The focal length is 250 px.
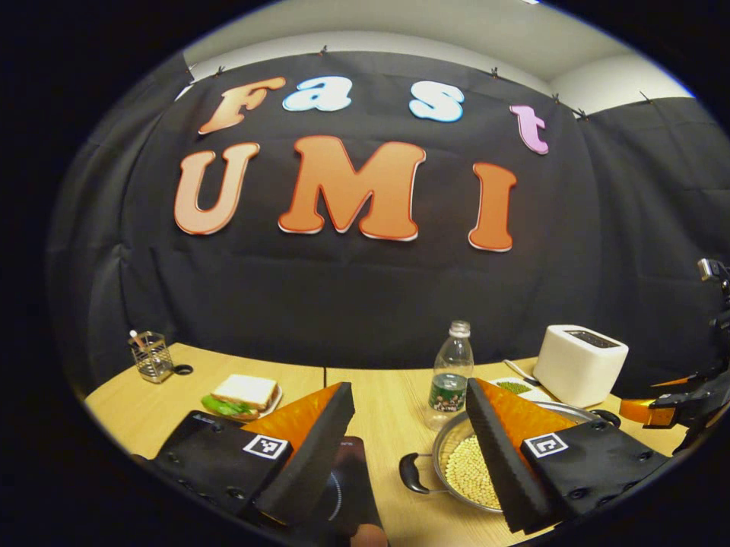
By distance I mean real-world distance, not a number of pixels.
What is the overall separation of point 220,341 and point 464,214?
78.0 centimetres

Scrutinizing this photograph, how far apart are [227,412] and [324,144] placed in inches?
26.56

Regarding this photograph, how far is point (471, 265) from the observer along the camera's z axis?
1.906 feet

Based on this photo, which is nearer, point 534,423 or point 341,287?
point 534,423

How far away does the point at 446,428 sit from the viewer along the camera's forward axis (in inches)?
9.70

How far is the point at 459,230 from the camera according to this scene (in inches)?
22.48

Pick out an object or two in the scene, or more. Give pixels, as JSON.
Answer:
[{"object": "cooktop", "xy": [350, 487]}, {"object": "pot", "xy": [467, 460]}]

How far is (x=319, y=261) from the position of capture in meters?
0.57

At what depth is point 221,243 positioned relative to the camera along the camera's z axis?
0.54 meters

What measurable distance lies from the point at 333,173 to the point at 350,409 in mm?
558

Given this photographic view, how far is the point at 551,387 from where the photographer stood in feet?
1.12

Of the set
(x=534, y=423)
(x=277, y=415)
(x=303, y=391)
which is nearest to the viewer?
(x=534, y=423)

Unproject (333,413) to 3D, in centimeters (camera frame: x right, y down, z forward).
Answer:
(-1.9, 8.0, 10.4)

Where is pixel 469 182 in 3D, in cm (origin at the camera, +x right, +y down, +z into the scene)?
(26.8, -27.7, 56.0)

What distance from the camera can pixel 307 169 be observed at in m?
0.54

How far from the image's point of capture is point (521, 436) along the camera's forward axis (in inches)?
2.42

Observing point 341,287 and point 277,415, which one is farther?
point 341,287

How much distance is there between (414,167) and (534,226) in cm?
40.3
